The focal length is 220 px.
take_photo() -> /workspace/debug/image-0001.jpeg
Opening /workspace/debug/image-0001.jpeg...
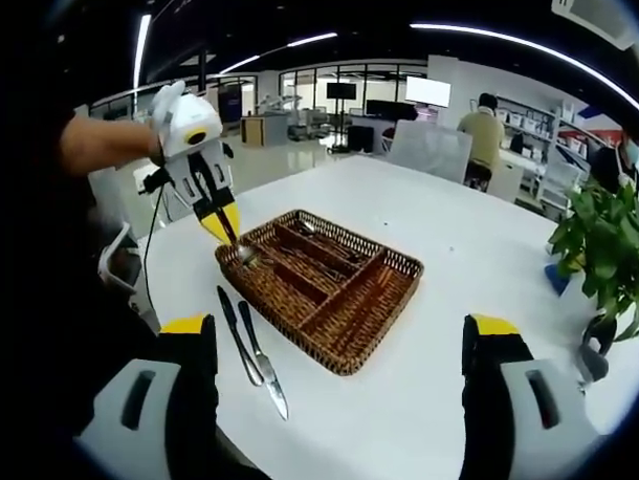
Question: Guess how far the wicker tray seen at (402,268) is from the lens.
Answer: ~1.4ft

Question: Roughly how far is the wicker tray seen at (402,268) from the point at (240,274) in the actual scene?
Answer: ~1.1ft

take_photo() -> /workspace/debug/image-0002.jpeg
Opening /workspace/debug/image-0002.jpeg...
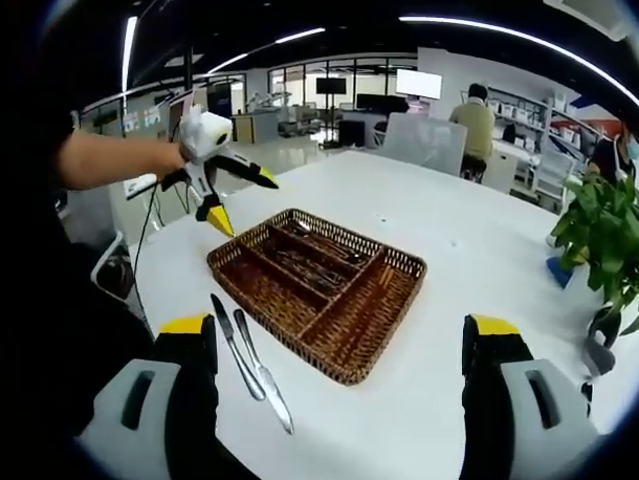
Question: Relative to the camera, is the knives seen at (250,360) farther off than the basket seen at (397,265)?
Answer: no

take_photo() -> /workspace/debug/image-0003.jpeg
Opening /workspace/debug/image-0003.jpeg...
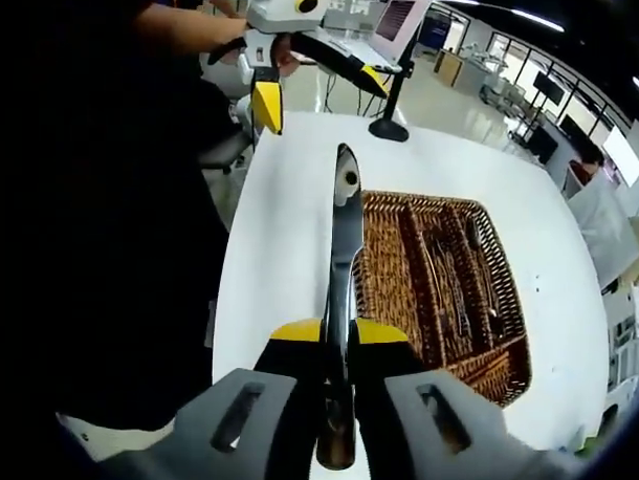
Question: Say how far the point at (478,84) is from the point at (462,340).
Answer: ~17.5ft

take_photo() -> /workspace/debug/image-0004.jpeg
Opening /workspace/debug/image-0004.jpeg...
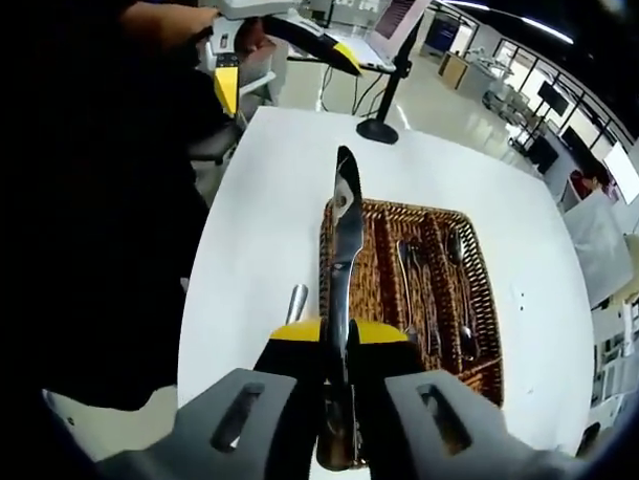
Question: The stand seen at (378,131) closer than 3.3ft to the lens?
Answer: yes

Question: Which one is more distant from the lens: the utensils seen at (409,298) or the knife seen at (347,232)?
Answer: the utensils

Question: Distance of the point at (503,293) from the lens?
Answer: ~1.0ft

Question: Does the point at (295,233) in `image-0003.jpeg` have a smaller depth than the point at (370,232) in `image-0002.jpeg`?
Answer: yes

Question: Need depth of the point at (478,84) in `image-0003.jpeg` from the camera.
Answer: ~9.5ft

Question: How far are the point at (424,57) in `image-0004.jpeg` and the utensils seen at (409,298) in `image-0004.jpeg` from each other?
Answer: ~22.5ft

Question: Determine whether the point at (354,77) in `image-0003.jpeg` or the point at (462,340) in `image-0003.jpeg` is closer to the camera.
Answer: the point at (354,77) in `image-0003.jpeg`

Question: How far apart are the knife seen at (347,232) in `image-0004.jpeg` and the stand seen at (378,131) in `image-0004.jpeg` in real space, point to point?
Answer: ~1.4ft

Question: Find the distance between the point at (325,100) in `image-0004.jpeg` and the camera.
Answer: ~6.8ft

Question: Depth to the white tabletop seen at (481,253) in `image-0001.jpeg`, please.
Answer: ~1.6ft

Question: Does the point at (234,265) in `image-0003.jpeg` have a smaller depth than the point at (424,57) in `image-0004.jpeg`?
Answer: yes

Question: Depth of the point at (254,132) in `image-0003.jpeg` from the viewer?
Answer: ~2.4ft

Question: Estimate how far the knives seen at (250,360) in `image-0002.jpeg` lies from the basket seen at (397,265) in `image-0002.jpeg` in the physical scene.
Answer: ~1.0ft

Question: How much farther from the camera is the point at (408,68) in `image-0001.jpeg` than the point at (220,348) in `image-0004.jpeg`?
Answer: 12.1ft

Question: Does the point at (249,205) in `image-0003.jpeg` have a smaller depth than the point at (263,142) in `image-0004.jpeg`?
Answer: yes

